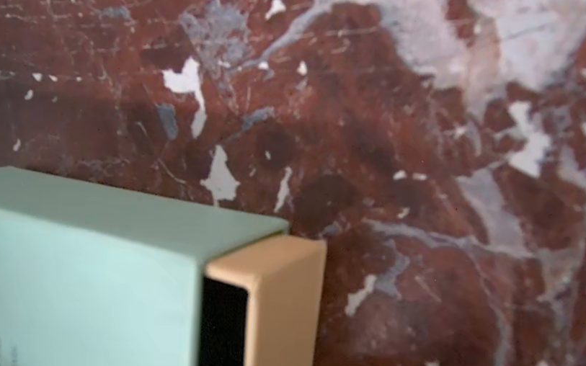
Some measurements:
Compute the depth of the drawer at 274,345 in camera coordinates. It's roughly 0.082m from the lens.
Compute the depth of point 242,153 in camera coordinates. It's roughly 0.113m from the lens.
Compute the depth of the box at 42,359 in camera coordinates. It's roughly 0.093m from the lens.
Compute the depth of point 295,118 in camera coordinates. It's roughly 0.107m from the lens.
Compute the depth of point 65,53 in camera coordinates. It's roughly 0.135m from the lens.
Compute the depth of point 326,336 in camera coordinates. It's roughly 0.107m from the lens.
